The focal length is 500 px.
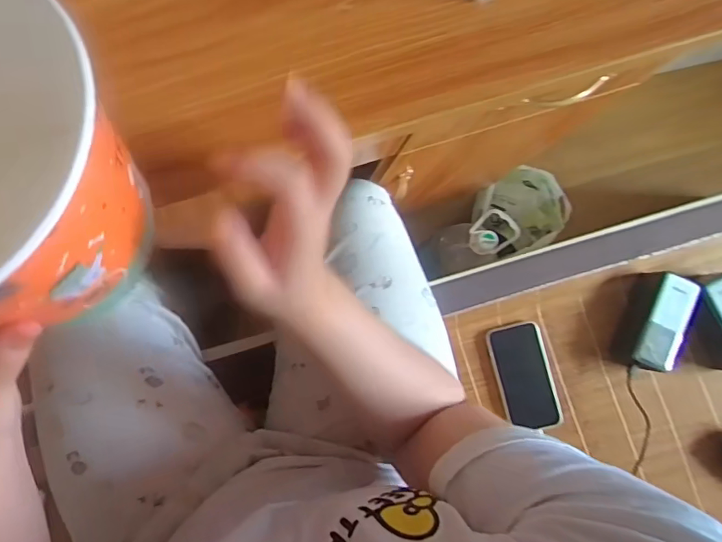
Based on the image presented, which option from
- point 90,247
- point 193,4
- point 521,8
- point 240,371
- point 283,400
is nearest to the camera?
point 90,247

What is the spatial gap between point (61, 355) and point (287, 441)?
0.864 ft

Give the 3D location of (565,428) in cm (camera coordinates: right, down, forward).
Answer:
(27.1, 21.4, 71.8)

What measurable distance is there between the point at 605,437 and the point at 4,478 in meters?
0.702

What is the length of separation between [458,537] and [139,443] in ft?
1.143

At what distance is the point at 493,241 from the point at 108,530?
661 millimetres

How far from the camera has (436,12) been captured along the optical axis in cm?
38.8

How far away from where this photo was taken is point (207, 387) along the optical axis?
57.7cm

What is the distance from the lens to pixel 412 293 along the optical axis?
580 mm

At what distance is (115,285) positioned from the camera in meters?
0.266

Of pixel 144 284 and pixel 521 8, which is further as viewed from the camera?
pixel 144 284

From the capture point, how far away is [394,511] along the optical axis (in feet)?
1.115

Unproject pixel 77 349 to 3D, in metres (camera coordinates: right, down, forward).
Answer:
(-0.310, 0.086, 0.504)

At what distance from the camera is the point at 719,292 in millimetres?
736

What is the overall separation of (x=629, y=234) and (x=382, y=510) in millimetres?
623

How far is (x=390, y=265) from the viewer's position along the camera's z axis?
1.909 feet

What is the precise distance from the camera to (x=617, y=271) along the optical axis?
74.8cm

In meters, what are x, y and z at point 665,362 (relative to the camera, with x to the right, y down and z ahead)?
(0.391, 0.121, 0.715)

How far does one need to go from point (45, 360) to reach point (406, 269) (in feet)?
1.379

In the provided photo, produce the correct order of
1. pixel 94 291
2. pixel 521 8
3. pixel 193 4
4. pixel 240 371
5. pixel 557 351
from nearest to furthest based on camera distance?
pixel 94 291, pixel 193 4, pixel 521 8, pixel 240 371, pixel 557 351

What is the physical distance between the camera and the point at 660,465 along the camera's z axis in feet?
2.370

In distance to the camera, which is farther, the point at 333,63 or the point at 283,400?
the point at 283,400

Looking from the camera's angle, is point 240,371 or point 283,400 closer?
point 283,400
